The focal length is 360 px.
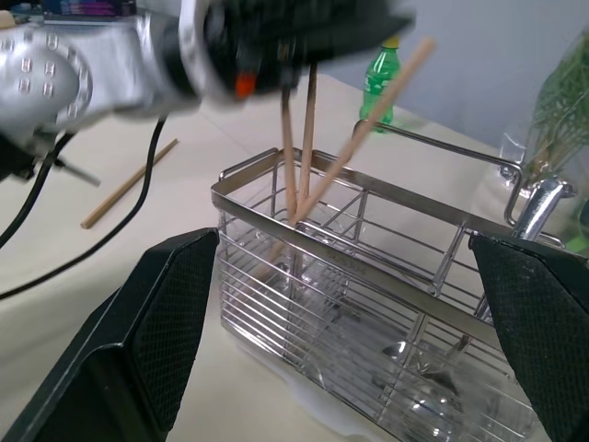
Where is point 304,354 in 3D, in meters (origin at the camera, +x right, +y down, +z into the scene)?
(0.009, 0.094, 0.257)

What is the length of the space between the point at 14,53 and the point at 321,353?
25.1cm

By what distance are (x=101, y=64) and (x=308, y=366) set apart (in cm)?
23.4

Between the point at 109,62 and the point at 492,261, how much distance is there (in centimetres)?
21.3

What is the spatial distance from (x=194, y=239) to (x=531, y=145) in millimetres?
410

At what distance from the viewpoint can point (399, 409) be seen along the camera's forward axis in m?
0.226

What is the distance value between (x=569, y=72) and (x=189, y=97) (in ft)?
1.100

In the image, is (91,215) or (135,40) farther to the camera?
(91,215)

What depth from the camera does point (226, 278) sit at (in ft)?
0.877

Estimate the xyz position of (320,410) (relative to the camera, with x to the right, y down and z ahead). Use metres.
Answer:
(0.022, 0.136, 0.259)

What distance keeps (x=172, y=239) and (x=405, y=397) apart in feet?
0.634

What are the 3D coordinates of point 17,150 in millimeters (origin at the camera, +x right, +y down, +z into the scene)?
(-164, -43, 215)

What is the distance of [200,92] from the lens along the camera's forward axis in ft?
0.694

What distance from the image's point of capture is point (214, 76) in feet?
0.632

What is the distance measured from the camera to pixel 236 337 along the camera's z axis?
0.295 metres

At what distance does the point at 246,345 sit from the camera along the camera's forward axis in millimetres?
296

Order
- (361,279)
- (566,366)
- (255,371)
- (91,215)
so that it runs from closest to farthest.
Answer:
(566,366) → (361,279) → (255,371) → (91,215)

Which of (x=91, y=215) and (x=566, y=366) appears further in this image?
(x=91, y=215)

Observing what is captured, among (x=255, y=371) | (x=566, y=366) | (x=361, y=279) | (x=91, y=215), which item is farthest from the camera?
(x=91, y=215)

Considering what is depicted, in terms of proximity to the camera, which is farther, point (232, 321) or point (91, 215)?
point (91, 215)

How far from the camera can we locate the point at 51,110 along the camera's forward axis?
20.3 centimetres

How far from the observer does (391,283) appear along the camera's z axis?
0.169 m

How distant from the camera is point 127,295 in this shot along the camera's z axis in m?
0.065
